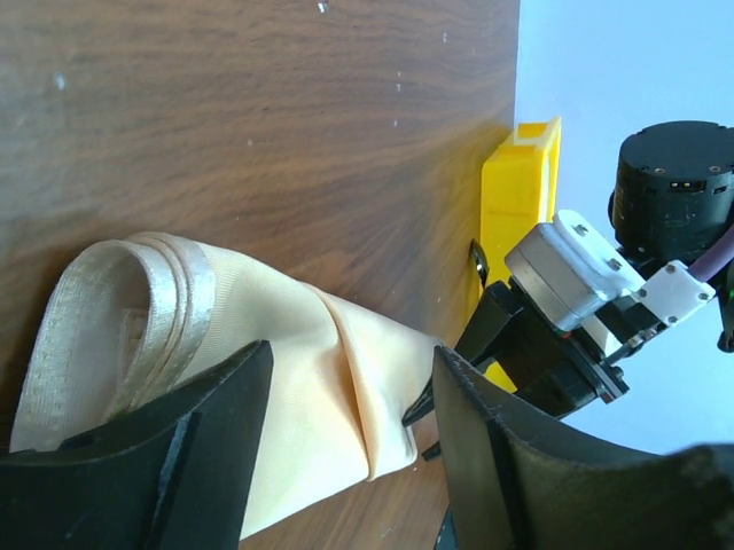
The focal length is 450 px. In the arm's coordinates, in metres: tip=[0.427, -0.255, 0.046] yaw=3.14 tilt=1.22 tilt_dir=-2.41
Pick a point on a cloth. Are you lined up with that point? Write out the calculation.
Cloth: at (311, 379)
Where the gripper would land if lowered vertically: (292, 342)
Offset right in the image ≈ 0.009 m
Offset up in the image ≈ -0.017 m
Image right, in the arm's axes = (cos(yaw), sin(yaw)) = (cos(3.14), sin(3.14)) = (-1.000, 0.002)
Image up, in the arm's axes = (-sin(yaw), cos(yaw)) = (-0.002, -1.000)
Move = offset right * image right + offset up * image up = 0.009 * (-1.000, 0.002) + (-0.017) * (-0.002, -1.000) = (-0.009, 0.017) m
New position = tip + move = (0.427, -0.255) + (-0.009, 0.017) = (0.418, -0.238) m
Distance to move = sqrt((-0.009)^2 + 0.017^2) = 0.019 m
Lined up (within 0.02 m)? 0.019 < 0.02, so yes
